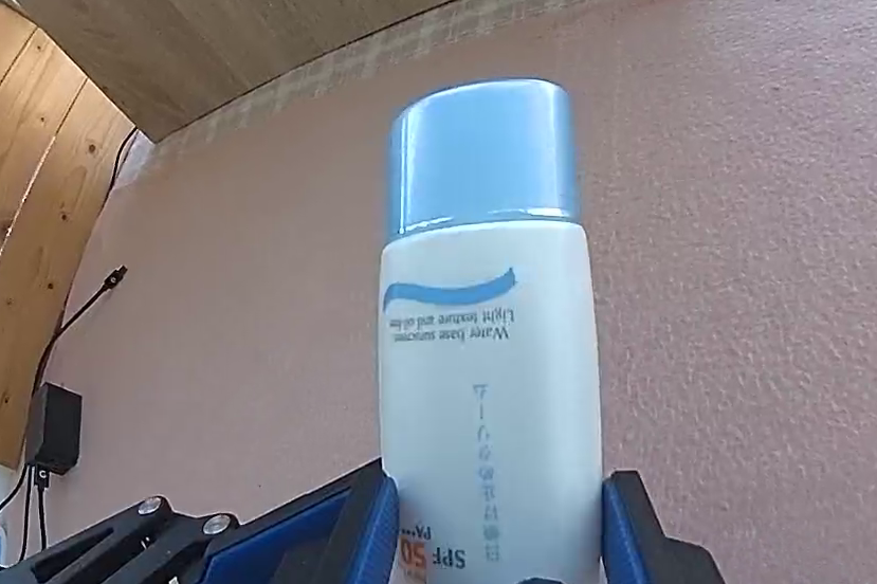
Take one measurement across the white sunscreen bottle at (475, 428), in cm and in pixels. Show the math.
Real size: about 4.3 cm
Opposite edges: (381, 432), (600, 425)
Apparent size = sqrt((600 - 381)^2 + (432 - 425)^2) = 219 px
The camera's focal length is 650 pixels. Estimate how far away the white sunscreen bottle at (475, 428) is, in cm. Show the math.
Depth = focal length * real size / apparent size = 650 * 4.3 / 219 = 12.8 cm
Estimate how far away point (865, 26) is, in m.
0.240
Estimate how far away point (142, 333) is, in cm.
46.0
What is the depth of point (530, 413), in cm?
11.6
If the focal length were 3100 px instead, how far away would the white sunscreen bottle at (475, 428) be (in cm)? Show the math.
Depth = focal length * real size / apparent size = 3100 * 4.3 / 219 = 60.9 cm
